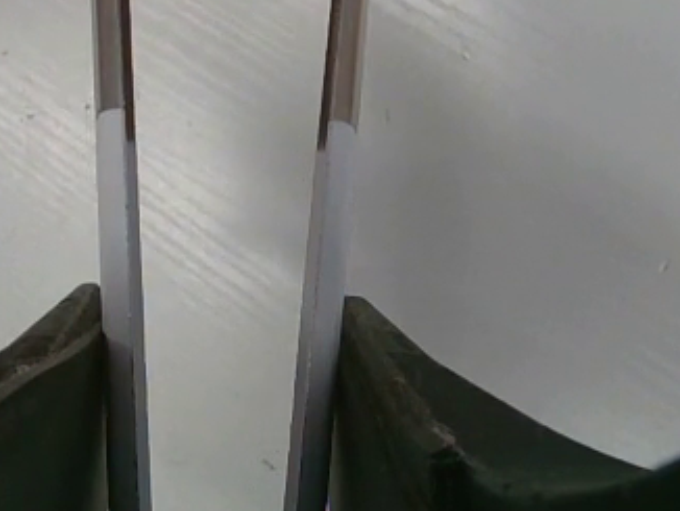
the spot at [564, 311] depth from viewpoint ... 23.4 centimetres
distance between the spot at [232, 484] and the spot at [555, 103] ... 14.4 centimetres
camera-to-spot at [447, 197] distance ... 22.6 centimetres
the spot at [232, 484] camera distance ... 25.1 centimetres
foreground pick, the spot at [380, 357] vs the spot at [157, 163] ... the spot at [380, 357]
